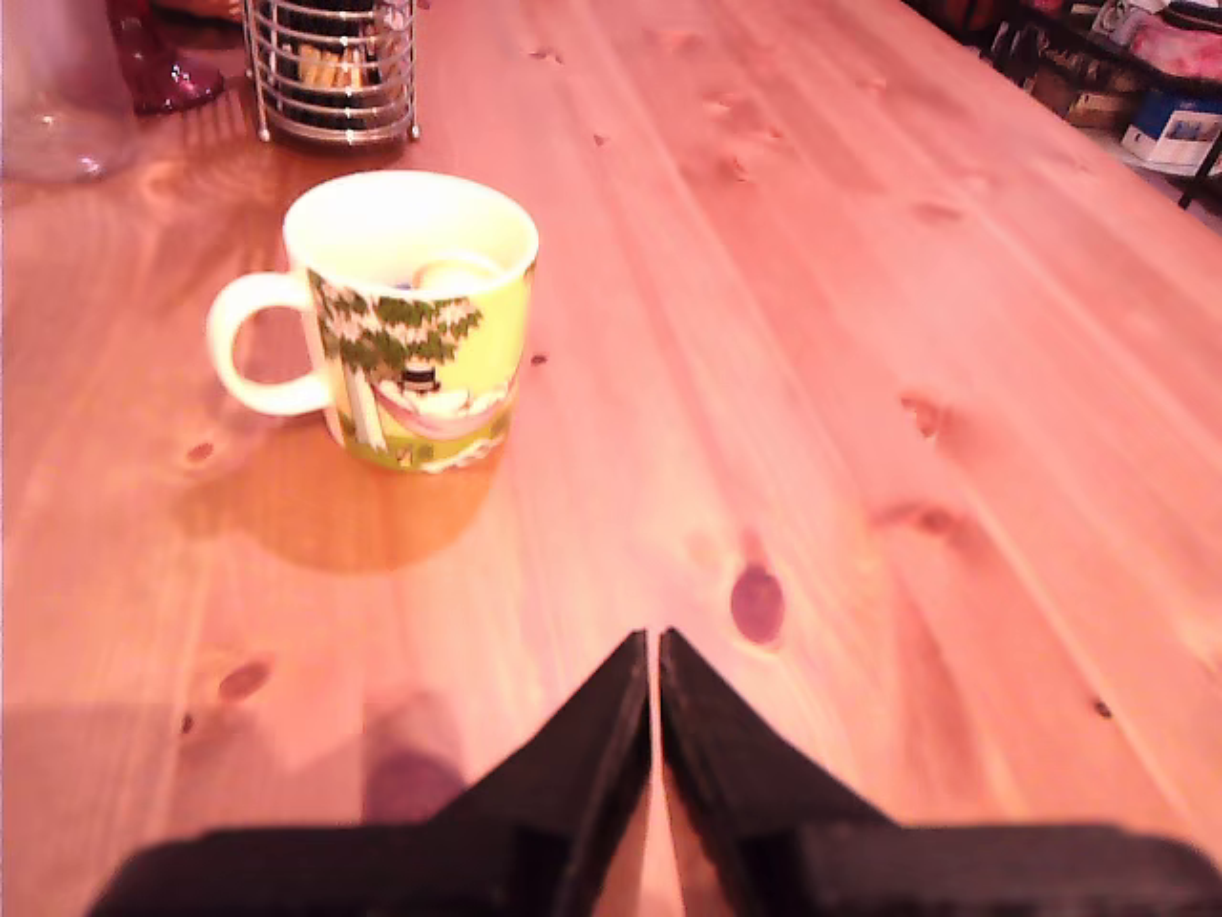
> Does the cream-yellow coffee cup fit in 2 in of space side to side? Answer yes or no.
No
